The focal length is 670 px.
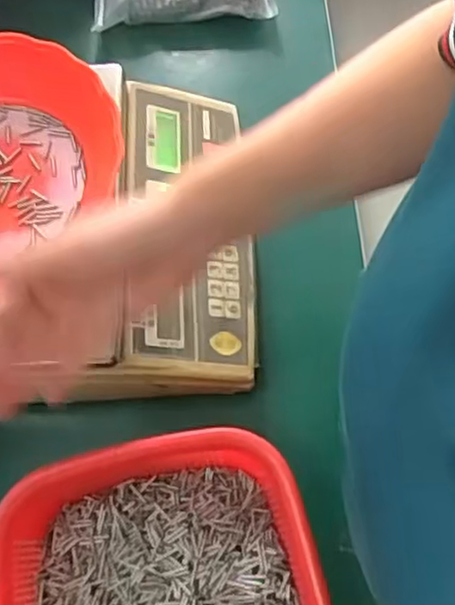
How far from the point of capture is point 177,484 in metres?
0.510

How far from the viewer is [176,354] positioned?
19.42 inches

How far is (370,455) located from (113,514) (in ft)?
1.043

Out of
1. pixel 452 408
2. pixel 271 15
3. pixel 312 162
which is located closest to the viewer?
pixel 452 408

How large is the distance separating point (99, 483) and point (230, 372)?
121mm

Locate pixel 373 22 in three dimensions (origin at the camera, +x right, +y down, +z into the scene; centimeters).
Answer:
(34.0, -64.9, 150.6)

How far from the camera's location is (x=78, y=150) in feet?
1.620

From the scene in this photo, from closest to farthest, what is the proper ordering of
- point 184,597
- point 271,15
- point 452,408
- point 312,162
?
point 452,408, point 312,162, point 184,597, point 271,15

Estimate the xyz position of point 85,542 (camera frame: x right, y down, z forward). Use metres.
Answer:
(-0.099, 0.166, 0.489)

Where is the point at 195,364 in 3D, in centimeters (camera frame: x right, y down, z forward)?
(-2.3, 4.4, 49.8)

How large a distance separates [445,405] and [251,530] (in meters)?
0.330

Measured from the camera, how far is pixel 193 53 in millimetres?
667

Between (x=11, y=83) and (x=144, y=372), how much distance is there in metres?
0.241

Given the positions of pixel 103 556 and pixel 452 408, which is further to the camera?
pixel 103 556

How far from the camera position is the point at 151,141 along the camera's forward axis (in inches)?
21.28

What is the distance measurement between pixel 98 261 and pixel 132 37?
16.26 inches

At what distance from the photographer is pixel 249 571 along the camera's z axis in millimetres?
477

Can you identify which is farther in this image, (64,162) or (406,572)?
(64,162)

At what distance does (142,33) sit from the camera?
666 millimetres

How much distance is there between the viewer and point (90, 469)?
0.472m

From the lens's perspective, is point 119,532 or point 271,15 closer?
point 119,532

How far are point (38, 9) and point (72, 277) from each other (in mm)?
476

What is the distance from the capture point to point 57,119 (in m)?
0.504
